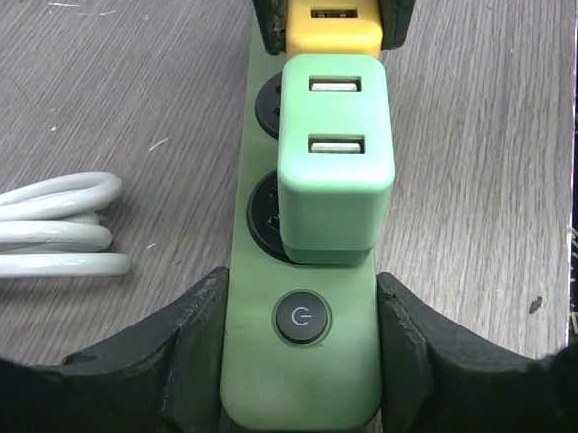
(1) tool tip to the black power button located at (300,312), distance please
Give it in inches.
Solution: about 1.0 inches
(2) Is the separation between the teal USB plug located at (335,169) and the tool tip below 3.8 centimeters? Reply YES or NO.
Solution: NO
